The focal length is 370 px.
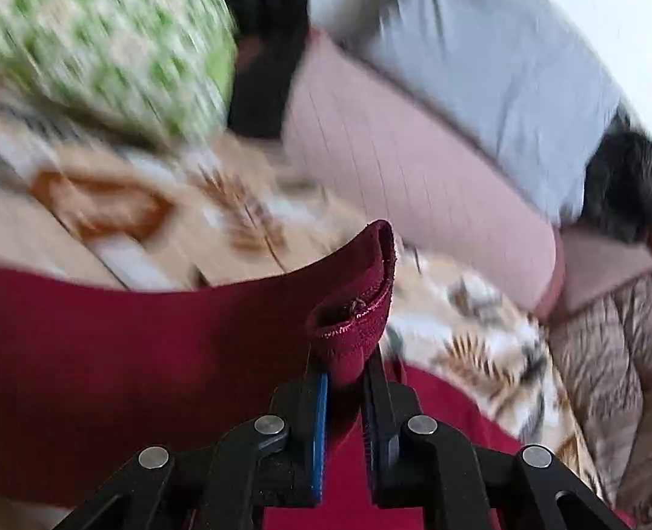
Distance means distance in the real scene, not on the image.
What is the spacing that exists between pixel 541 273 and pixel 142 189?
0.699 metres

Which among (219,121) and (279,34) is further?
(279,34)

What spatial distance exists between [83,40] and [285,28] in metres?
0.286

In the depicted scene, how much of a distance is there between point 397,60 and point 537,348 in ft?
1.847

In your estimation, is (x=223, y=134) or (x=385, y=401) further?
(x=223, y=134)

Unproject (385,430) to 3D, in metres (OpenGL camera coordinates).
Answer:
(0.013, -0.037, -0.077)

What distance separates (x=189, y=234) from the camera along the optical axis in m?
0.323

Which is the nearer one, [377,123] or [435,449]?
[435,449]

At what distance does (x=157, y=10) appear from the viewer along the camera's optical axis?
27.0 centimetres

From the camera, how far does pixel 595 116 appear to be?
615mm

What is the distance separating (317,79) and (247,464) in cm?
49.3

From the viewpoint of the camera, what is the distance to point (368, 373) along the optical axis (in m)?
0.099

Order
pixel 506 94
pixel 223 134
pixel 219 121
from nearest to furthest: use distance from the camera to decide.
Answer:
pixel 219 121
pixel 223 134
pixel 506 94

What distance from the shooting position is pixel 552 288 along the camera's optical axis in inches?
27.14

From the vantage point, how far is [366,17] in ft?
1.938

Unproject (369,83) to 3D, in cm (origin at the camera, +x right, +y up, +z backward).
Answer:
(6.2, 26.8, -50.3)

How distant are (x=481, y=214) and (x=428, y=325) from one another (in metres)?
0.242

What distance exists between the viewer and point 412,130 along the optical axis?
0.525 m

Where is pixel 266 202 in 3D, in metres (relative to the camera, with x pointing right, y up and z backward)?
(-0.072, 0.075, -0.443)

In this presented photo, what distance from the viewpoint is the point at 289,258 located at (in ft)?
1.276

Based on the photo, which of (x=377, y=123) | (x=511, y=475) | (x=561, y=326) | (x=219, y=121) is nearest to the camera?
(x=511, y=475)

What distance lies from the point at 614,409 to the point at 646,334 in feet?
0.610

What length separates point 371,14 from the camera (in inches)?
23.09
